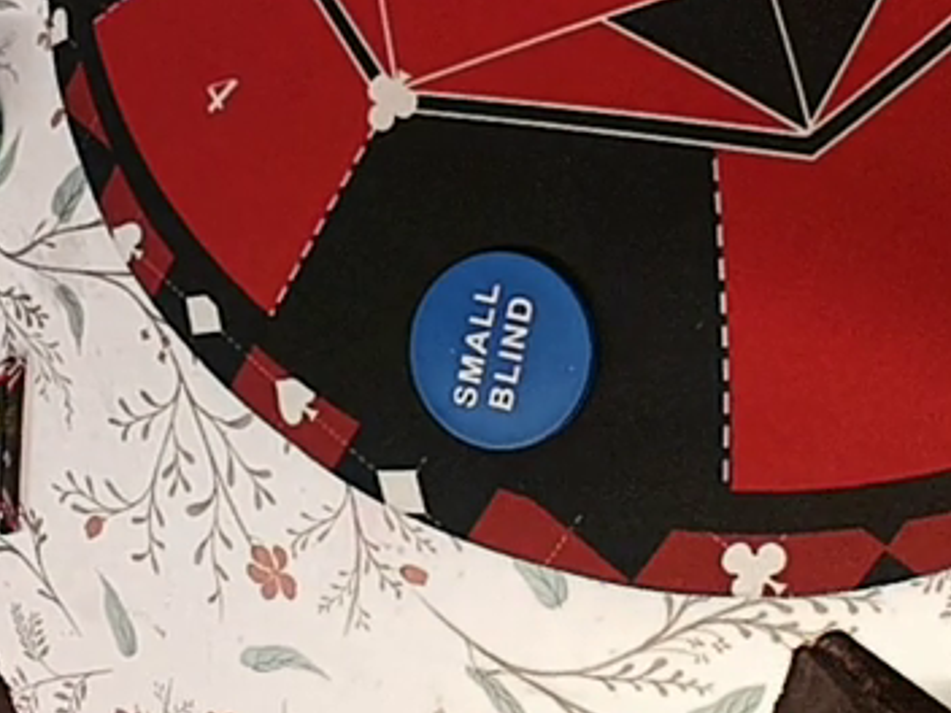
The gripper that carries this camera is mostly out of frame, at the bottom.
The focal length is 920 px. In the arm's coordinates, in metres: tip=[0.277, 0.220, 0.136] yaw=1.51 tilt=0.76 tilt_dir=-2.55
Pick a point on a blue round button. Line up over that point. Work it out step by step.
Blue round button: pixel (501, 347)
Where the gripper would land: (671, 521)
Gap right in the picture ≈ -0.041 m
Gap up in the picture ≈ 0.043 m
Picture right, in the arm's axes = (cos(yaw), sin(yaw)) = (cos(1.51), sin(1.51)) = (0.061, 0.998)
Picture up, in the arm's axes = (-sin(yaw), cos(yaw)) = (-0.998, 0.061)
Move = gap right * picture right + gap up * picture up = -0.041 * (0.061, 0.998) + 0.043 * (-0.998, 0.061) = (-0.045, -0.038) m
Goal = tip + move = (0.277, 0.220) + (-0.045, -0.038) = (0.232, 0.182) m
Distance to move = sqrt((-0.045)^2 + (-0.038)^2) = 0.059 m
Lined up already (within 0.02 m)? 0.059 >= 0.02, so no
